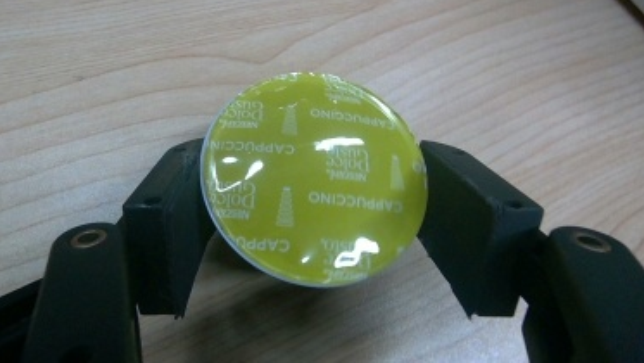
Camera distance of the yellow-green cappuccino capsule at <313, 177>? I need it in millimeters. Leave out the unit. 77
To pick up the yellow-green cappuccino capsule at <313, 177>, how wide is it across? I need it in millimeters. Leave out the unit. 47
